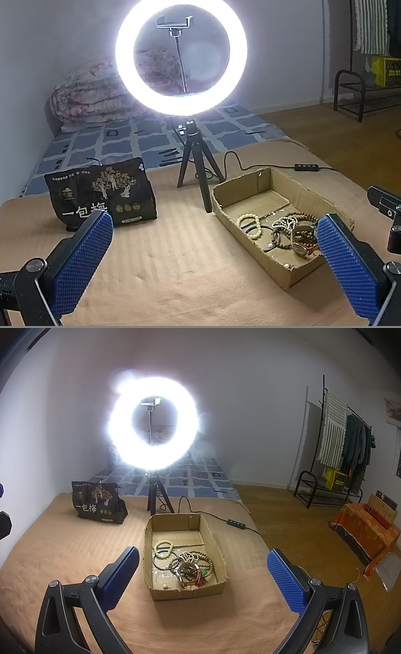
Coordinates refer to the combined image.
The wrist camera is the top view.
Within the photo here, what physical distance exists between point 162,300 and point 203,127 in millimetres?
790

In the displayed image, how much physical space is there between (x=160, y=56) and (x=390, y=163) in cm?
142.7

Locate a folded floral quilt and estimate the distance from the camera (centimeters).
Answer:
(91, 97), 113.5 centimeters

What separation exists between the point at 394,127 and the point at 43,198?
2270mm

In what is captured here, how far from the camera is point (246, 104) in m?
1.957

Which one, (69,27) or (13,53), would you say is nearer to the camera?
(13,53)

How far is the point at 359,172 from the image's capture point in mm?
1141

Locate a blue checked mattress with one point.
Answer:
(139, 142)

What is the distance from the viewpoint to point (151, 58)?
45.38 inches

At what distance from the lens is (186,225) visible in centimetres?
52.7

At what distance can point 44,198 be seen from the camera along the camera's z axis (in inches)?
25.29

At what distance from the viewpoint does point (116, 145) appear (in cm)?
97.4

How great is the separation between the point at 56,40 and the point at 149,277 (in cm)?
152.3

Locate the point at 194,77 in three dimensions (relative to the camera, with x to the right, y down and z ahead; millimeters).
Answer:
(-13, -172, 484)

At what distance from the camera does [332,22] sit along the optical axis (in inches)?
71.10

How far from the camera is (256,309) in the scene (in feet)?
1.094

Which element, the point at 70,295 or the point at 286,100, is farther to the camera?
the point at 286,100

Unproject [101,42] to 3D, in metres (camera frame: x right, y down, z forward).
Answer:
(-0.662, -0.767, 1.397)

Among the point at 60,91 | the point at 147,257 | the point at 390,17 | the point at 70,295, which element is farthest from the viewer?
the point at 390,17
